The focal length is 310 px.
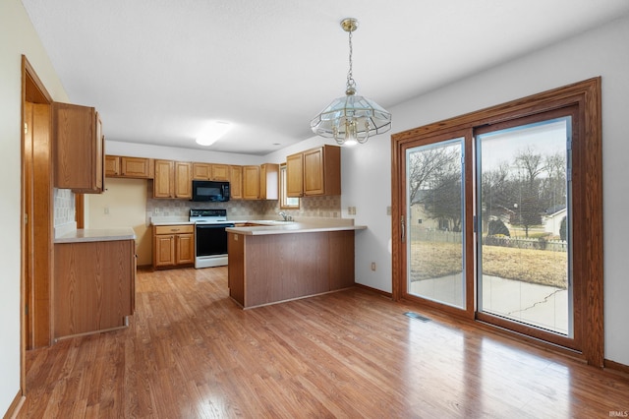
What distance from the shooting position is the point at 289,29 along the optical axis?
2.18 metres

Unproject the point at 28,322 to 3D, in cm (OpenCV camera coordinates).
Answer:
(-223, 88, 241)

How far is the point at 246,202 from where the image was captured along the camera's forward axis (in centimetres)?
705

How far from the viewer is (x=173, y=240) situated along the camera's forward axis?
5.64 meters

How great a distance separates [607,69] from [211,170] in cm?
583

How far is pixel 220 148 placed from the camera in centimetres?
625

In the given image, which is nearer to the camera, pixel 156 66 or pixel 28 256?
pixel 28 256

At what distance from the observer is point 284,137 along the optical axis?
5.38 metres

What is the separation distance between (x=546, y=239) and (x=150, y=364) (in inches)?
127

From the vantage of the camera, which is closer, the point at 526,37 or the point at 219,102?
the point at 526,37

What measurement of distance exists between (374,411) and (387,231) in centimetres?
241

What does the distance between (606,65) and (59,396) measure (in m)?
4.09

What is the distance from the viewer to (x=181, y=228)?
18.8ft

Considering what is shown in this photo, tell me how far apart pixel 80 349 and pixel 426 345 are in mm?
2761

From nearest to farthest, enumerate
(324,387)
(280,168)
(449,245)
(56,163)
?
(324,387), (56,163), (449,245), (280,168)

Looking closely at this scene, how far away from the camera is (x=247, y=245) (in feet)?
11.4

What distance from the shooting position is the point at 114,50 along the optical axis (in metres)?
2.46

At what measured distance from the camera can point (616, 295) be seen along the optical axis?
2090 millimetres

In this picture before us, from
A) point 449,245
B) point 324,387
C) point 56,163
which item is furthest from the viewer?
point 449,245

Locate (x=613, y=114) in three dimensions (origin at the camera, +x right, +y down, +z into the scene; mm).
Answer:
(2023, -641, 2092)

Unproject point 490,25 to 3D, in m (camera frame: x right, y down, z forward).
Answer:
(1.20, -1.26, 2.11)

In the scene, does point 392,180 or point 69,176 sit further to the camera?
point 392,180

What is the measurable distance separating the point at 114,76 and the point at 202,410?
116 inches
